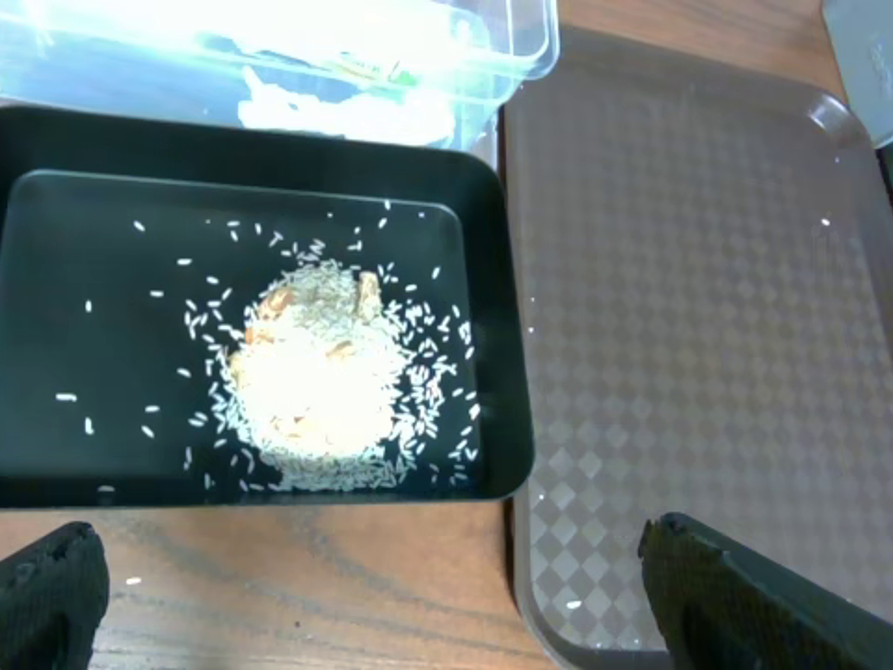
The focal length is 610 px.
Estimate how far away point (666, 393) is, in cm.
35.8
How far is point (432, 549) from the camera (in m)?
0.304
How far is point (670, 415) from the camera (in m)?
0.355
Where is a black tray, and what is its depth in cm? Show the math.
Location: (64, 175)
Edges: (213, 129), (213, 503)
Apparent span = 503 - 129 = 374 px
Real span ≈ 18.7 cm
Distance from the camera = focal length * real span / apparent span = 610 * 18.7 / 374 = 30.5 cm
